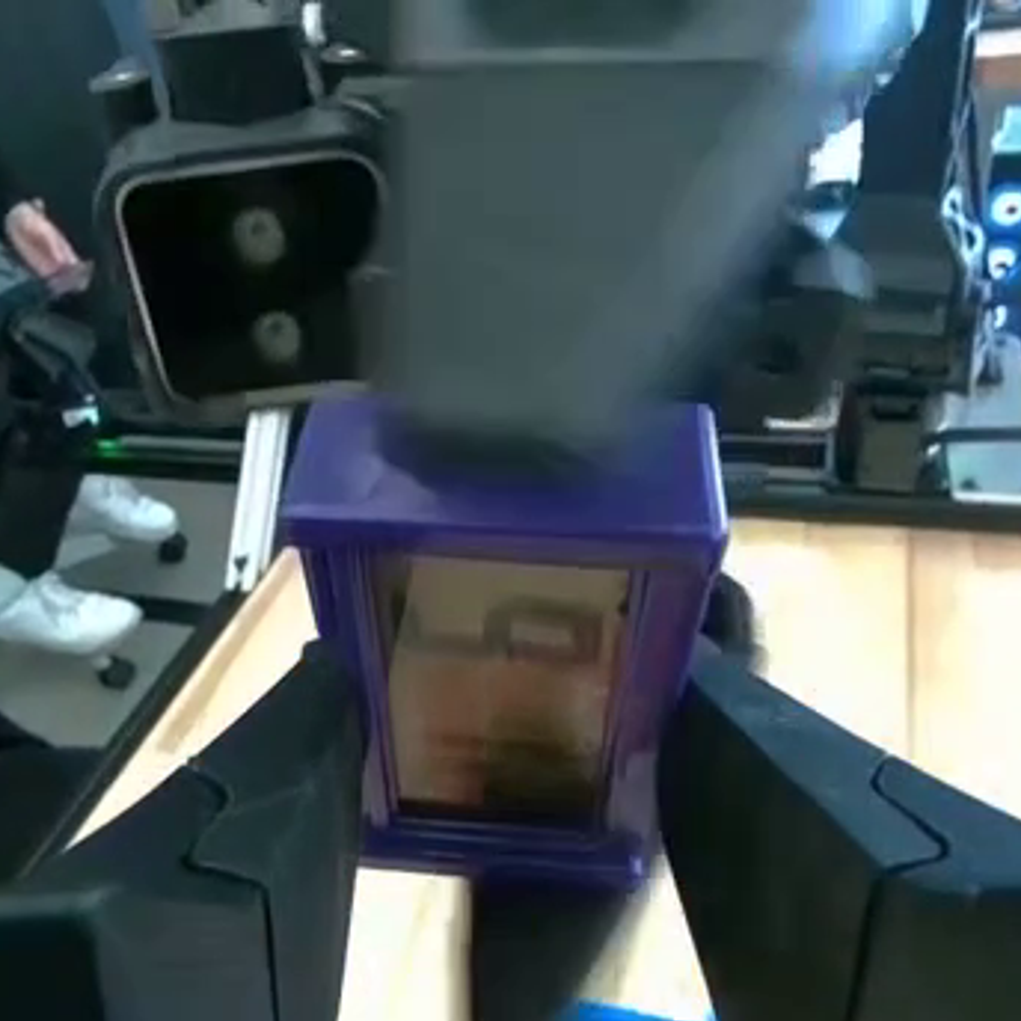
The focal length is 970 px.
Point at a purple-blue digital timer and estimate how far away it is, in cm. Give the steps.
Pixel: (506, 583)
Edge pixels: (321, 637), (689, 647)
Span in the image = sqrt((689 - 321)^2 + (647 - 637)^2) = 368 px
Physical span: about 3.2 cm
Depth = focal length * physical span / span in the image = 970 * 3.2 / 368 = 8.4 cm
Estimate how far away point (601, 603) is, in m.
0.079
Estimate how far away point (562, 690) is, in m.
0.088
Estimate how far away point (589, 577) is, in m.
0.078
